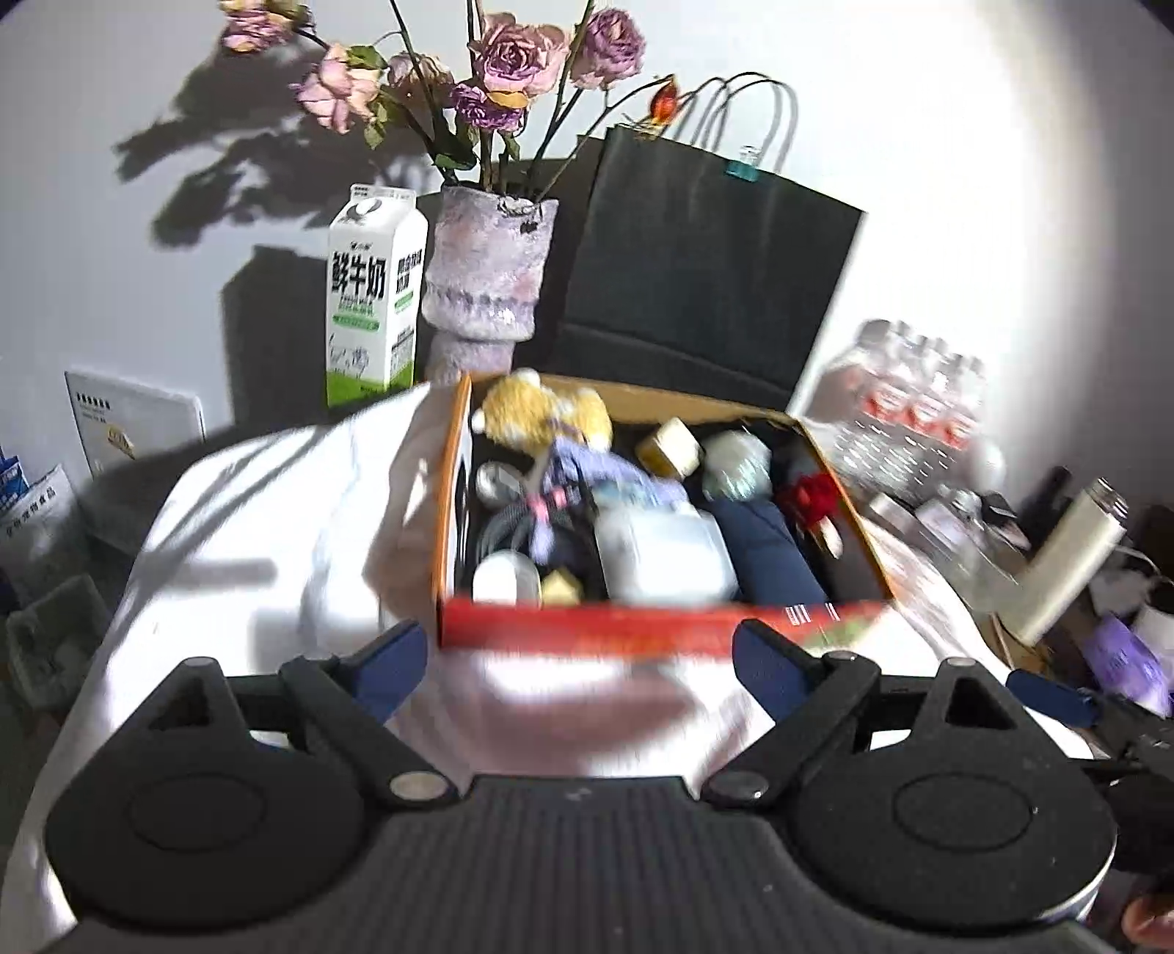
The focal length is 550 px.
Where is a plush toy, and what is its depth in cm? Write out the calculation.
Pixel: (519, 415)
Edge pixels: (485, 397), (611, 439)
Size in the image = sqrt((611 - 485)**2 + (439 - 397)**2) = 133 px
Actual size ~ 10.3 cm
Depth = focal length * actual size / size in the image = 550 * 10.3 / 133 = 42.6 cm
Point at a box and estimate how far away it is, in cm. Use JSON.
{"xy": [376, 240], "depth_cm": 41.6}
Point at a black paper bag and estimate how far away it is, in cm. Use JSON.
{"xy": [703, 279], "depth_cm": 47.9}
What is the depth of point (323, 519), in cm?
35.0
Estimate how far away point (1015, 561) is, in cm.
59.9
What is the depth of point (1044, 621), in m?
0.45
